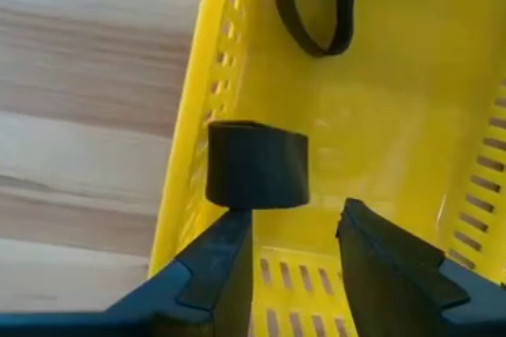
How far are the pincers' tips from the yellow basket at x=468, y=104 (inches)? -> 3.4 inches
